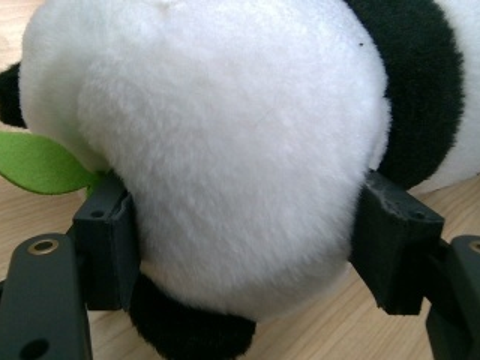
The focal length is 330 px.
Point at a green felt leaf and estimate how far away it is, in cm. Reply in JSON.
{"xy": [29, 159], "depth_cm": 12.0}
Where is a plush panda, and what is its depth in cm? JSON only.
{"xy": [227, 150], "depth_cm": 8.7}
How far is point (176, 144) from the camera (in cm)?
8.9
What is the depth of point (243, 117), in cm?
8.7
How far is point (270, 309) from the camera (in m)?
0.085
